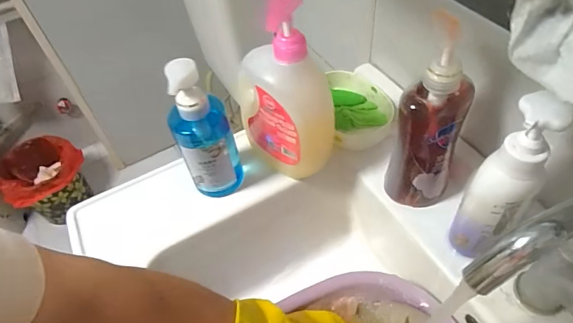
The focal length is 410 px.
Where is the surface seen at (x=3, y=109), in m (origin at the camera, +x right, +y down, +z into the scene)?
(-1.090, -0.200, 1.582)

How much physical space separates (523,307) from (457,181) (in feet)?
0.569

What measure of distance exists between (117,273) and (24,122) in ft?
5.370

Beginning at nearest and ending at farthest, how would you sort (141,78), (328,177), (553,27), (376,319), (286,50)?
1. (553,27)
2. (286,50)
3. (376,319)
4. (328,177)
5. (141,78)

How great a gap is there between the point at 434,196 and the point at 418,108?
5.69 inches

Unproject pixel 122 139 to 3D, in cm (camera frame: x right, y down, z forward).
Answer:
(-73.0, -10.0, 183.2)

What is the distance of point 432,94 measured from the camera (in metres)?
0.419

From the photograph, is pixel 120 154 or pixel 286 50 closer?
pixel 286 50

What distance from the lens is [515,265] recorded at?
0.283 metres

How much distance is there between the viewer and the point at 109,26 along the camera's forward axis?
1.460 meters

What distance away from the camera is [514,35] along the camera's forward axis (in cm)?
24.9

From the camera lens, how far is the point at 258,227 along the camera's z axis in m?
0.545

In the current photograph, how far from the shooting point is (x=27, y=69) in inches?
61.93

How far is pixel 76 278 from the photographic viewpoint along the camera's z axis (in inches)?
11.62

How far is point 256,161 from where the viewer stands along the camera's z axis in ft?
1.909

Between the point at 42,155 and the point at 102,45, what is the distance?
0.492 metres

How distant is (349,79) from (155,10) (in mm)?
978

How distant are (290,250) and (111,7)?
120.7 centimetres

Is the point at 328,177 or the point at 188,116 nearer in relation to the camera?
the point at 188,116

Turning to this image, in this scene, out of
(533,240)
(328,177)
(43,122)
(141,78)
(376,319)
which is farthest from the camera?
(43,122)

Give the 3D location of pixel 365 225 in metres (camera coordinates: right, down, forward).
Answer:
(0.112, 0.090, 0.583)

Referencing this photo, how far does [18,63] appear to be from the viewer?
5.060 ft
